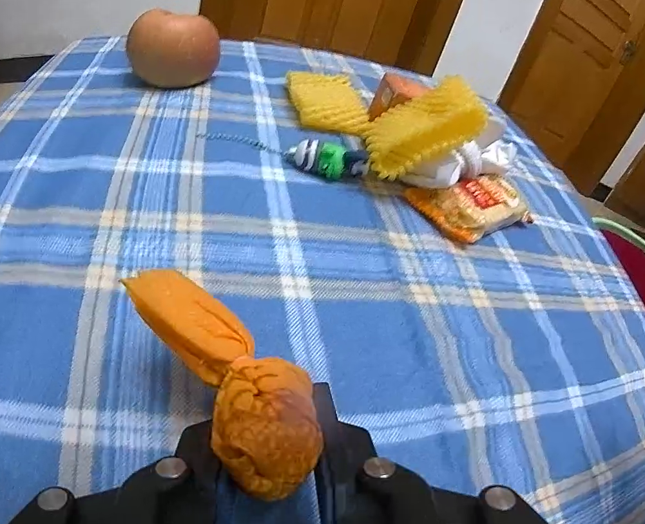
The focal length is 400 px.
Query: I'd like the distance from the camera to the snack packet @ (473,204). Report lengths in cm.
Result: 23.6 centimetres
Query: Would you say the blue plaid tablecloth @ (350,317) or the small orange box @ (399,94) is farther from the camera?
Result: The small orange box
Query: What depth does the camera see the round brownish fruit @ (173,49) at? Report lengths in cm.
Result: 24.5 centimetres
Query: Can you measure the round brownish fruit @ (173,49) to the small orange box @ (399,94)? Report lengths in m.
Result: 0.166 metres
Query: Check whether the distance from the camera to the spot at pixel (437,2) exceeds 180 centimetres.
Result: No
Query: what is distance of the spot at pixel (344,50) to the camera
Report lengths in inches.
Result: 64.6 inches
